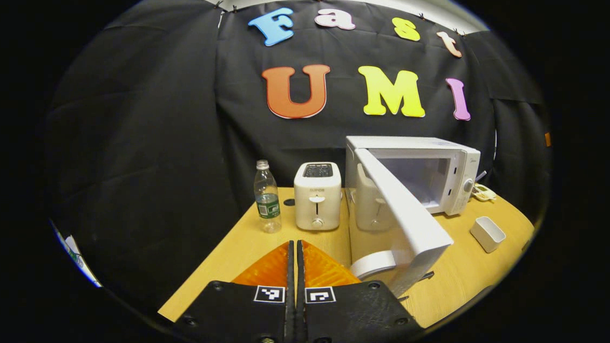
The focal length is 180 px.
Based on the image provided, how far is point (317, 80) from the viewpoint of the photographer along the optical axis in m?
0.67

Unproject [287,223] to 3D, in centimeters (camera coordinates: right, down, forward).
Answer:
(-4.9, 17.3, 48.0)

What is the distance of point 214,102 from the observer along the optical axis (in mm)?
645

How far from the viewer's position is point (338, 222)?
1.435 feet

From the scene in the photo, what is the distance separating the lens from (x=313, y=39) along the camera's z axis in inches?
23.88

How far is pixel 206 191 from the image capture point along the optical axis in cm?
66.2

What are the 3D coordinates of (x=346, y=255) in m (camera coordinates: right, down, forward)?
(0.093, 0.215, 0.337)

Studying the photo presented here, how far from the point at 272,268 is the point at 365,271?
73 millimetres

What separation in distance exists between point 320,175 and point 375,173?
23.2cm

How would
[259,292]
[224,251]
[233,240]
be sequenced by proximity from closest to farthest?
[259,292]
[224,251]
[233,240]

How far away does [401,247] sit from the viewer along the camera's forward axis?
0.314ft

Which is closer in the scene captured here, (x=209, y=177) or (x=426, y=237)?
(x=426, y=237)

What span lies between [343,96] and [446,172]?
553mm

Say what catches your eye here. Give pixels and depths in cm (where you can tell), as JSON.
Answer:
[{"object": "microwave", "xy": [443, 176], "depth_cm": 39.1}, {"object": "white toaster", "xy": [317, 197], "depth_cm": 39.8}, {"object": "plastic water bottle", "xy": [267, 197]}, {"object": "white tray", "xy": [487, 233]}]

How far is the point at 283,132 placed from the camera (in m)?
0.73

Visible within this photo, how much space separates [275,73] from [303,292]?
838 millimetres

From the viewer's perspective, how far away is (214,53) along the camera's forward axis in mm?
567
